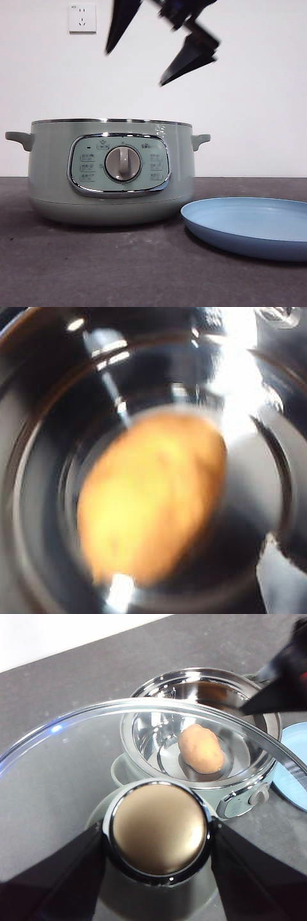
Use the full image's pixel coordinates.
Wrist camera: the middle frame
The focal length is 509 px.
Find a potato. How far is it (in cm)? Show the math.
Pixel: (151, 496)
Edge pixels: (95, 581), (202, 415)
Apparent span = √((202 - 95)² + (581 - 415)²) = 197 px
Physical span ≈ 9.7 cm
Depth = focal length · physical span / apparent span = 509 · 9.7 / 197 = 25.1 cm
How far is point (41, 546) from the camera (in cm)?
28.8
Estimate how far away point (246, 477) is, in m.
0.294
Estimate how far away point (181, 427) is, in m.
0.243
